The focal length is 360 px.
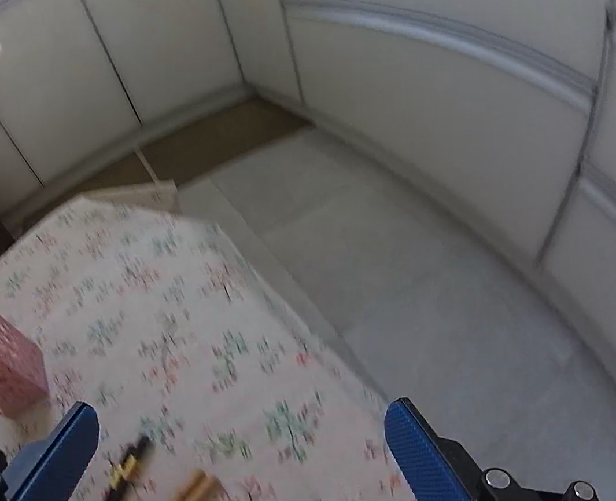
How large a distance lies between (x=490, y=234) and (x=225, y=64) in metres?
1.02

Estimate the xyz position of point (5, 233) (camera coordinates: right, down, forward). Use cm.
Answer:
(-92.2, -9.5, 81.7)

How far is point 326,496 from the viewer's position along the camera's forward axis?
20.4cm

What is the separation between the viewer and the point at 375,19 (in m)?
0.56

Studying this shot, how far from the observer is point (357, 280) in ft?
2.17

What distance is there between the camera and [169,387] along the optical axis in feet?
0.89

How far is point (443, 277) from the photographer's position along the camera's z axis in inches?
25.41

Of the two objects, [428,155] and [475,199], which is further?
[428,155]

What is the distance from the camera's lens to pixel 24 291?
0.37 metres

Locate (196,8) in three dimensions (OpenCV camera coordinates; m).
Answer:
(-0.313, -0.820, 0.948)

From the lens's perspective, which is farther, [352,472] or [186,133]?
[186,133]

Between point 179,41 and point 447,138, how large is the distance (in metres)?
0.91

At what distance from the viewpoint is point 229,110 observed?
48.83 inches

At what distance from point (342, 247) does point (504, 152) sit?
370 mm

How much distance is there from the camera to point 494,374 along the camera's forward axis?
50.7 cm

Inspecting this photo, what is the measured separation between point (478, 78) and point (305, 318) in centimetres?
49.9

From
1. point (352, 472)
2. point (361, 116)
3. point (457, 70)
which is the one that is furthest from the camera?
point (361, 116)

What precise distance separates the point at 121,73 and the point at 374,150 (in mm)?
814

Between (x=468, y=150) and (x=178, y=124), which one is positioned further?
(x=178, y=124)

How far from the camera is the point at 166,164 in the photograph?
104.3 cm

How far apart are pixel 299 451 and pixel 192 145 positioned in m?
1.06

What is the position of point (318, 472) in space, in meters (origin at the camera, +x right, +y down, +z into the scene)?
(0.013, 0.154, 0.217)

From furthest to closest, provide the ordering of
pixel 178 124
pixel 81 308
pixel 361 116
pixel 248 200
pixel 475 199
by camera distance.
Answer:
1. pixel 178 124
2. pixel 248 200
3. pixel 361 116
4. pixel 475 199
5. pixel 81 308
